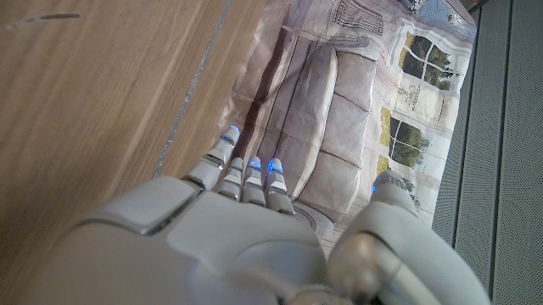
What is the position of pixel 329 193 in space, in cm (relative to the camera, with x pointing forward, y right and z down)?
(55.1, 16.0, 9.2)

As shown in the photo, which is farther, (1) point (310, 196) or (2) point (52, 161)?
(1) point (310, 196)

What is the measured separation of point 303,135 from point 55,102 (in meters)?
0.49

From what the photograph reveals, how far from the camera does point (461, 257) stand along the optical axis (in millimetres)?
1173

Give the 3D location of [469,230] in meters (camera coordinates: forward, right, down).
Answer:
(1.178, 1.208, 0.411)

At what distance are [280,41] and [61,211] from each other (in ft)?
2.27

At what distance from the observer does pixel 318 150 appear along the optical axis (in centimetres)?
55.1

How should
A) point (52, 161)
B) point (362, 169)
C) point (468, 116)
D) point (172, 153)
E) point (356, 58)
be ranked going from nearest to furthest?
point (52, 161) < point (172, 153) < point (362, 169) < point (356, 58) < point (468, 116)

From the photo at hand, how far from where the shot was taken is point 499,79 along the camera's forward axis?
1.30 metres

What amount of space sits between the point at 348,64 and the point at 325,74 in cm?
9.5

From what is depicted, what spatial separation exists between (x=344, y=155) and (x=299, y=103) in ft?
0.65

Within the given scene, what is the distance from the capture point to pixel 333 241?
60.9 centimetres

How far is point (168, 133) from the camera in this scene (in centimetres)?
28.2

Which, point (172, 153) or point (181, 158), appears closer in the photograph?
point (172, 153)

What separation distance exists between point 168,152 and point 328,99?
1.546 feet

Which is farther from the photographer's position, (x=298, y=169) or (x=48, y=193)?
(x=298, y=169)

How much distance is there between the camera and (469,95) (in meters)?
1.36

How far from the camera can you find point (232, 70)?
514mm

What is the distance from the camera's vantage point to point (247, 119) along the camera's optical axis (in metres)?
0.57

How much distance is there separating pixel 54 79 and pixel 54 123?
2.7cm

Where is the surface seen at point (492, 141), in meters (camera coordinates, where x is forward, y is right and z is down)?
(1.220, 1.398, -0.103)

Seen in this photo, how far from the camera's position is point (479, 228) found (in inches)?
44.85

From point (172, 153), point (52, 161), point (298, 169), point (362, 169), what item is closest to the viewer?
point (52, 161)
